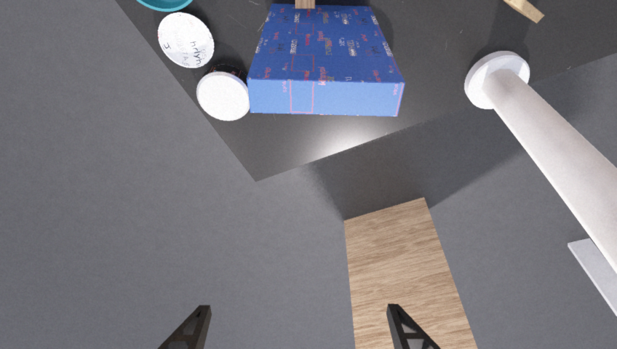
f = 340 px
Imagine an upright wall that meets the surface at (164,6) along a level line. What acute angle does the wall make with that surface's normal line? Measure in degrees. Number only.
82
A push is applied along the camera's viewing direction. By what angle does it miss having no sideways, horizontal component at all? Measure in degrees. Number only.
41
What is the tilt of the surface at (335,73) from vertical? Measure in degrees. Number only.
0
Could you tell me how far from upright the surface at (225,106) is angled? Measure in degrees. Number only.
90
